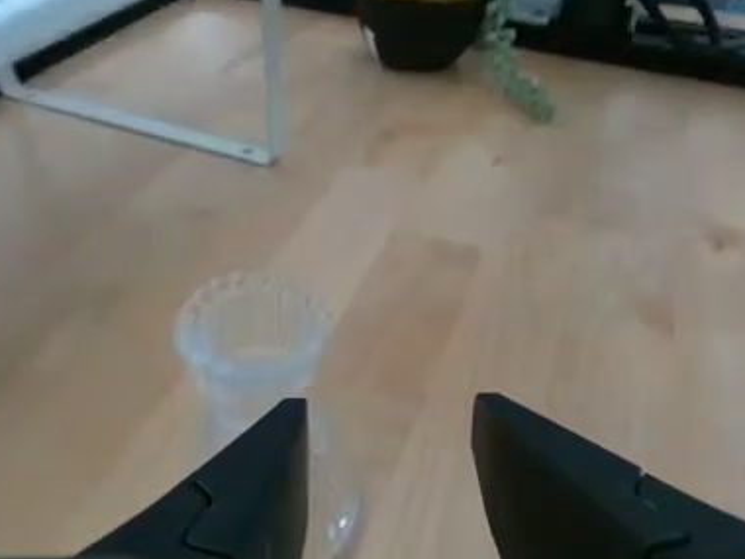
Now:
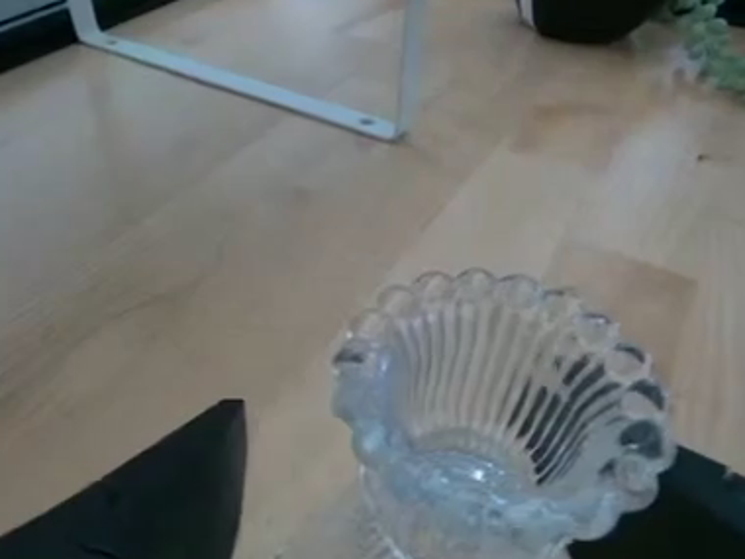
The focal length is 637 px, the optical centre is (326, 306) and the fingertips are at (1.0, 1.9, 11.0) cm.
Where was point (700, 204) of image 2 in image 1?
[492, 196]
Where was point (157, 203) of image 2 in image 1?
[85, 228]
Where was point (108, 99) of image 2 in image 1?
[34, 146]
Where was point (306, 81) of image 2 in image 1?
[198, 119]
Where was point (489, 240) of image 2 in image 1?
[341, 236]
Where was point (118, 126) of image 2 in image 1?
[45, 169]
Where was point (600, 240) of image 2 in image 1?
[421, 229]
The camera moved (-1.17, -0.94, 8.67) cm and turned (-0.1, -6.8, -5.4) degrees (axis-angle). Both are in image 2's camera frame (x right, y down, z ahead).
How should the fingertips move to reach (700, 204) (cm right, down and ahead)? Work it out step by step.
Same point in image 1: (492, 196)
Lens distortion: small
With the camera's turn undone = (492, 196) rotated by (0.1, 6.8, 5.4) degrees = (586, 211)
Disparity in x = 586 - 700 = -114 px
Pixels from centre = 586 - 326 = 260 px
Depth = (focal length * move right - pixels from centre * move ahead) / disparity = (637 * (-1.17) - 260 * 8.67) / (-114) = (-745.29 - 2254.2) / (-114) = -2999.49 / (-114) = 26.3 cm
Right of the camera: about 15.6 cm
Down from the camera: about -4.2 cm
Offset = (right, down, depth) - fingertips = (15.6, -4.2, 26.3) - (1.0, 1.9, 11.0) = (14.6, -6.1, 15.3) cm
Is that point where the fingertips would close? no
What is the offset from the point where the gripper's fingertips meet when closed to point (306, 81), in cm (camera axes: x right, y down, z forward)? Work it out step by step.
Same point in image 1: (198, 119)
Lens distortion: small
With the camera's turn undone = (198, 119) rotated by (0.1, 6.8, 5.4) degrees = (293, 113)
Disparity in y = 113 - 81 = 32 px
Pixels from centre = 113 - 306 = -193 px
Depth = (focal length * move down - pixels from centre * move ahead) / disparity = (637 * (-0.94) - (-193) * 8.67) / 32 = (-598.78 - (-1673.31)) / 32 = 1074.53 / 32 = 33.6 cm
Right of the camera = (x - centre x) * depth / focal length = (306 - 326) * 33.6 / 637 = -1.1 cm
Down from the camera = (y - centre y) * depth / focal length = (81 - 306) * 33.6 / 637 = -11.9 cm
Offset = (right, down, depth) - fingertips = (-1.1, -11.9, 33.6) - (1.0, 1.9, 11.0) = (-2.1, -13.8, 22.6) cm
Is that point where the fingertips would close? no
